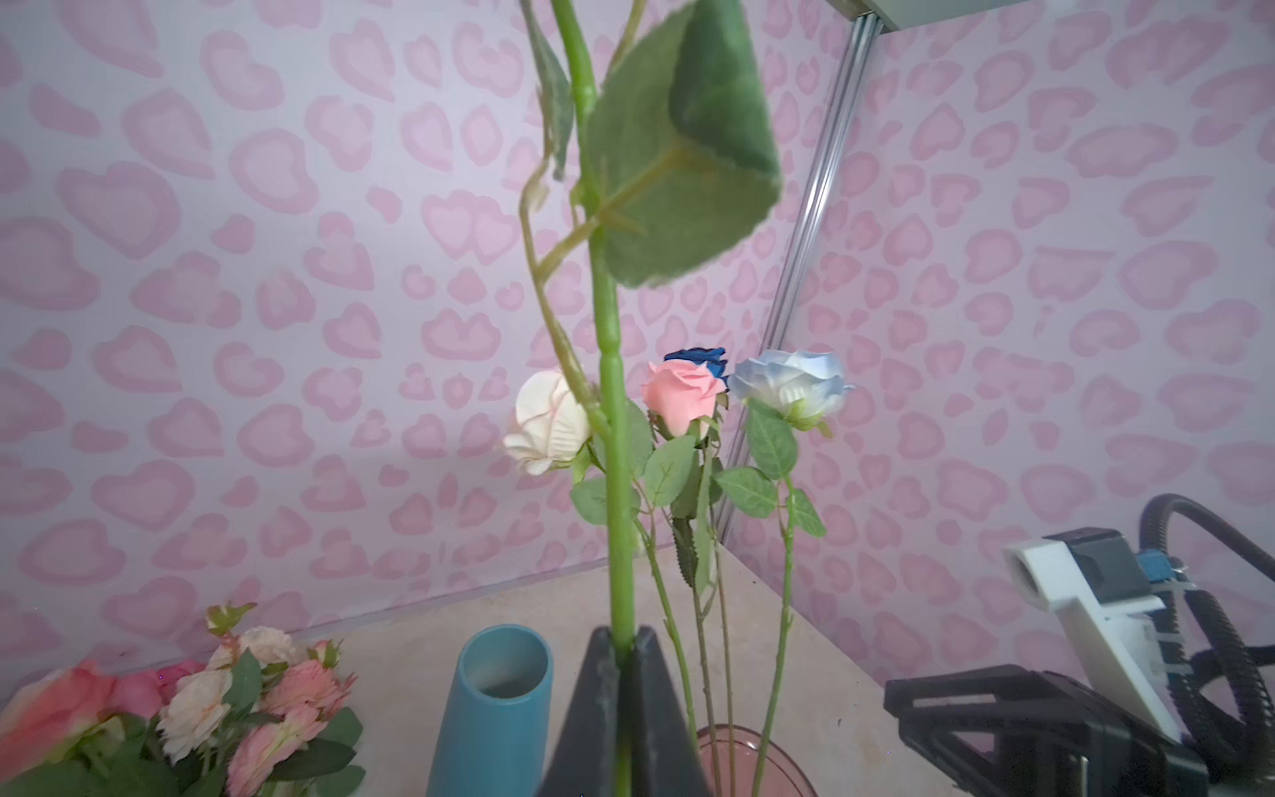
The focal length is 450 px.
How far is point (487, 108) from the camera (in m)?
0.526
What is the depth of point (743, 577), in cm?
86.9
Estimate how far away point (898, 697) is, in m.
0.272
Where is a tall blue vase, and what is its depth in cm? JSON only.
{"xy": [493, 734], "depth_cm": 30.9}
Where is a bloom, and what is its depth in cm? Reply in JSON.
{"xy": [551, 433], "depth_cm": 29.7}
